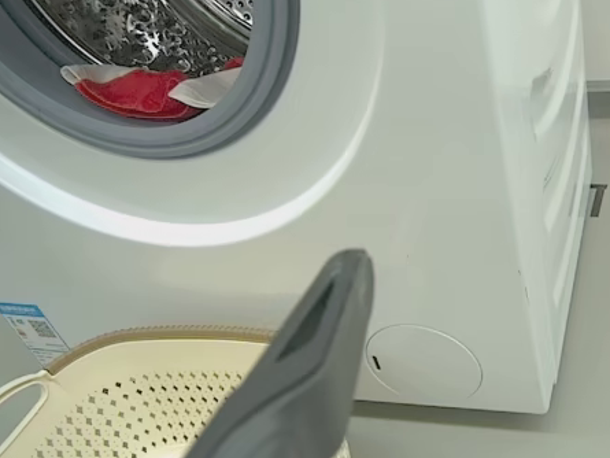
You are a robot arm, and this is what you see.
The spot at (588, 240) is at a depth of 35 inches.
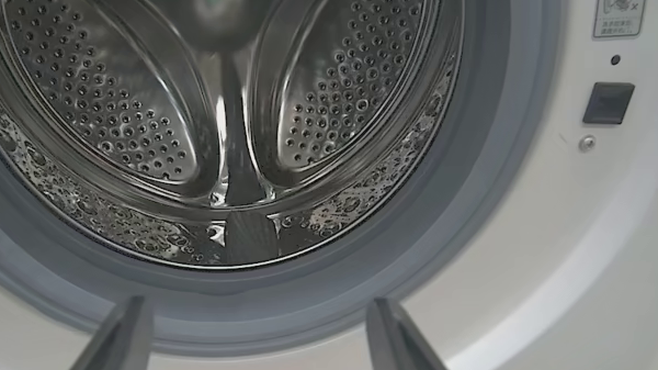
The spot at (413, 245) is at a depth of 13 inches.
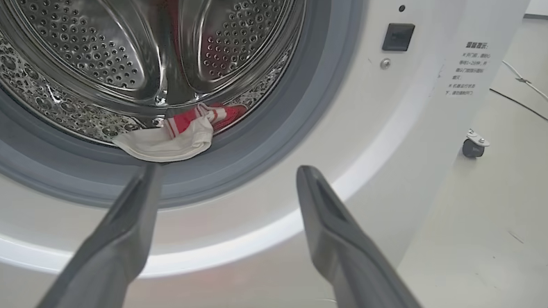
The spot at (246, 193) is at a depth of 14 inches.
